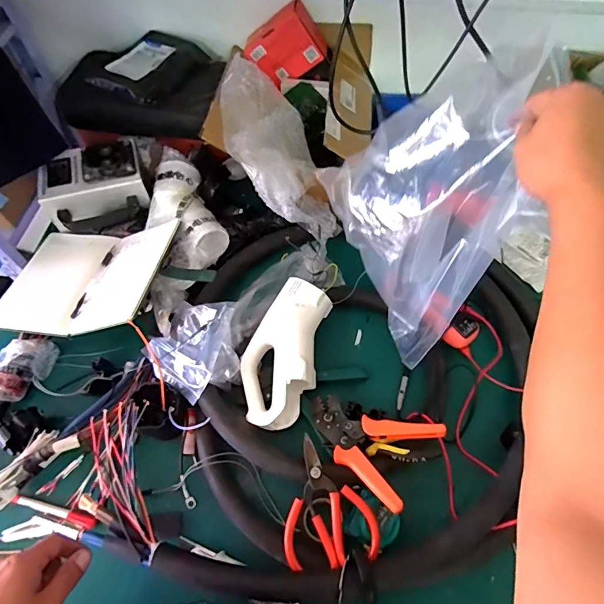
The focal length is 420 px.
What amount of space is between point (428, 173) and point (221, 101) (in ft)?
1.333

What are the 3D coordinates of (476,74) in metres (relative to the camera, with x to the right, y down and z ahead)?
(0.218, -0.284, 0.525)

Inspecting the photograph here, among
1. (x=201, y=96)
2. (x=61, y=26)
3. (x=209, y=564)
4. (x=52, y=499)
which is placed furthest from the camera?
(x=61, y=26)

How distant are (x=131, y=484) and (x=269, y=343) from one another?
261mm

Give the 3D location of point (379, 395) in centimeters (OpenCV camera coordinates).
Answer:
(12.3, 14.8, 65.0)

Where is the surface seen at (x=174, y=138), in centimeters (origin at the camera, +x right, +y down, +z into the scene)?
(-25.0, -32.0, 83.3)

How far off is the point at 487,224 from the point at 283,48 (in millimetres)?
600

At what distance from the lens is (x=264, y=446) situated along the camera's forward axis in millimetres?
560

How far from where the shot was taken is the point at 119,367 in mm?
684

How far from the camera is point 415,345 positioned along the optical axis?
61.0 cm

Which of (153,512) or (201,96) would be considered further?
(201,96)

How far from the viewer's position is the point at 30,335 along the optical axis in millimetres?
665

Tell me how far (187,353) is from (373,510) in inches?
13.52

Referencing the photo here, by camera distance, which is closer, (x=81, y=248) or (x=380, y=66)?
(x=81, y=248)

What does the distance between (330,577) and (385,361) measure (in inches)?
12.57

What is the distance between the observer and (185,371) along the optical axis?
606mm

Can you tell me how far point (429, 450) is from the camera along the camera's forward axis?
552 millimetres

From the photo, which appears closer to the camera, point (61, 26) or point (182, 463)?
point (182, 463)

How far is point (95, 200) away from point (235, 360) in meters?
0.400

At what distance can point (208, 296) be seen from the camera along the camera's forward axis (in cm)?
70.6

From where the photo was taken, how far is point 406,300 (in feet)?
2.009

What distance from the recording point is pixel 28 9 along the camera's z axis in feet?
2.880

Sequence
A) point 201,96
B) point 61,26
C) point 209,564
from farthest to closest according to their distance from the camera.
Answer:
1. point 61,26
2. point 201,96
3. point 209,564
